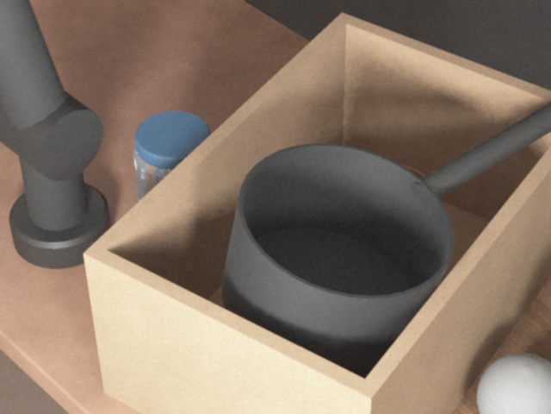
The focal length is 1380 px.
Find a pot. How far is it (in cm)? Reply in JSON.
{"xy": [349, 242], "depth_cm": 117.5}
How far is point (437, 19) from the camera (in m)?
1.656
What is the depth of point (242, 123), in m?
1.188
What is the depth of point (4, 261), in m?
1.306
